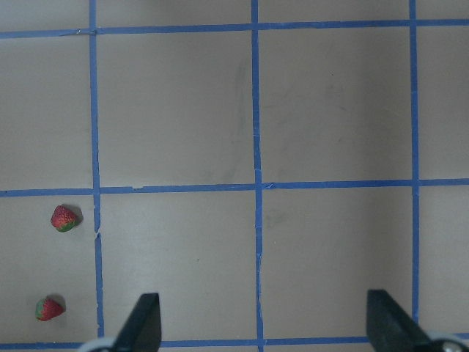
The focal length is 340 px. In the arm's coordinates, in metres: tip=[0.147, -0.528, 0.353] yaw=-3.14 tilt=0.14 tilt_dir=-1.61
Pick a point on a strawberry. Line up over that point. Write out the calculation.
Strawberry: at (64, 219)
Going straight down, the gripper lands at: (245, 223)
Gap right in the picture ≈ -0.258 m
Gap up in the picture ≈ 0.012 m
Picture right, in the arm's axes = (cos(yaw), sin(yaw)) = (cos(-3.14), sin(-3.14)) = (-1.000, -0.002)
Picture up, in the arm's axes = (-sin(yaw), cos(yaw)) = (0.002, -1.000)
Move = gap right · picture right + gap up · picture up = -0.258 · (-1.000, -0.002) + 0.012 · (0.002, -1.000) = (0.258, -0.011) m
Goal = tip + move = (0.147, -0.528) + (0.258, -0.011) = (0.405, -0.539) m
Distance to move = √(0.258² + (-0.011)²) = 0.258 m
Lined up already (within 0.02 m)? 0.258 ≥ 0.02, so no
